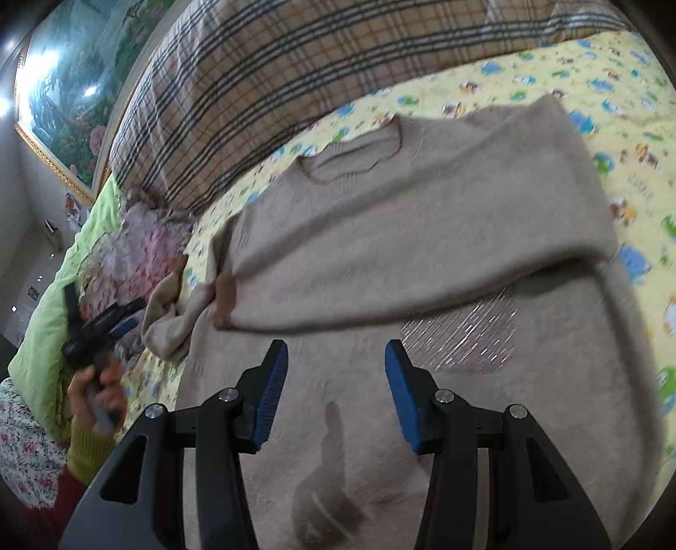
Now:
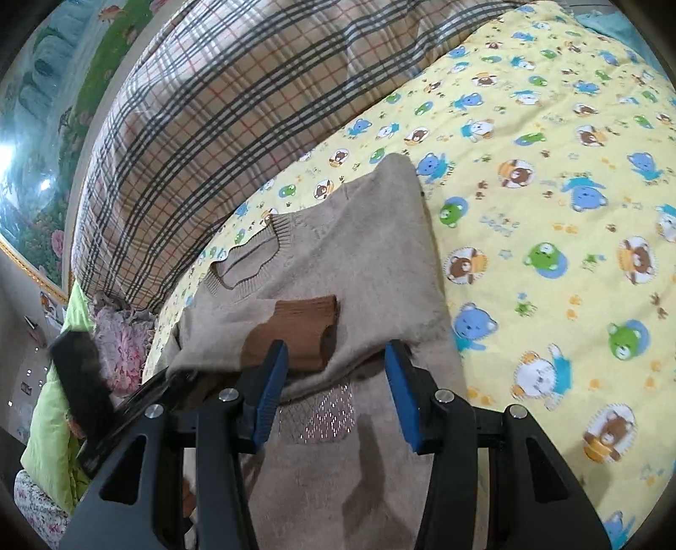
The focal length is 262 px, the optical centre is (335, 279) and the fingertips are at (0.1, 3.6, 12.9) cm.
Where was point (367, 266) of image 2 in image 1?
[528, 183]
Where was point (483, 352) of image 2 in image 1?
[644, 287]
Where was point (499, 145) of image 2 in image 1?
[633, 130]
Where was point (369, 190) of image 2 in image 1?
[530, 117]
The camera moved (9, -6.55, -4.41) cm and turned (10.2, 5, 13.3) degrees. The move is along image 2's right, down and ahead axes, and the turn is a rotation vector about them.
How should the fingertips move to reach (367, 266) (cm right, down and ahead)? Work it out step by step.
In image 1: (528, 183)
Lens distortion: too large to triangulate
Depth by eye ≈ 20.6 cm
Right of the camera = (x - centre x) * depth / focal length = (367 - 335) * 20.6 / 262 = 2.5 cm
Down from the camera = (y - centre y) * depth / focal length = (266 - 279) * 20.6 / 262 = -1.0 cm
Offset = (right, down, depth) - fingertips = (2.5, -1.0, 20.6) - (0.1, 3.6, 12.9) = (2.4, -4.6, 7.7) cm
If I closed now, would that point be between the fingertips? no
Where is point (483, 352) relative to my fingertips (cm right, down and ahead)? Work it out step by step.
In image 1: (644, 287)
Lens distortion: too large to triangulate
Depth by eye ≈ 13.0 cm
Right of the camera ≈ 8.6 cm
Down from the camera ≈ 4.2 cm
Offset = (right, down, depth) - fingertips = (8.6, 4.2, 13.0) - (0.1, 3.6, 12.9) = (8.5, 0.6, 0.1) cm
If I closed now, would that point be between the fingertips? no
